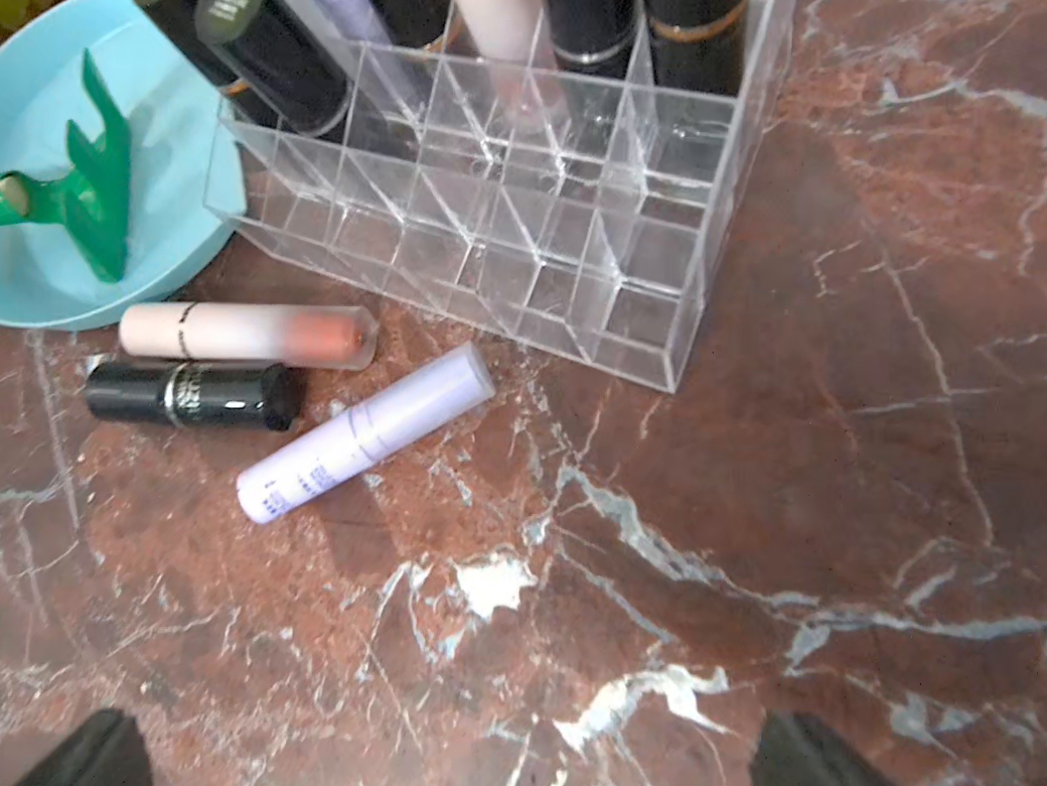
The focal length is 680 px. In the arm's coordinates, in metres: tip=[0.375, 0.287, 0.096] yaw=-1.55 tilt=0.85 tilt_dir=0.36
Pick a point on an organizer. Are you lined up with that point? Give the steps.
Organizer: pixel (480, 242)
Where the gripper would land if lowered vertically: (575, 676)
Error right in the picture ≈ -0.022 m
Error up in the picture ≈ 0.113 m
Picture right, in the arm's axes = (cos(yaw), sin(yaw)) = (cos(-1.55), sin(-1.55)) = (0.021, -1.000)
Picture up, in the arm's axes = (-sin(yaw), cos(yaw)) = (1.000, 0.021)
Move = error right * picture right + error up * picture up = -0.022 * (0.021, -1.000) + 0.113 * (1.000, 0.021) = (0.113, 0.024) m
Target = tip + move = (0.375, 0.287) + (0.113, 0.024) = (0.488, 0.311) m
Distance to move = sqrt(0.113^2 + 0.024^2) = 0.116 m
Lined up (within 0.02 m)? 0.116 >= 0.02, so no
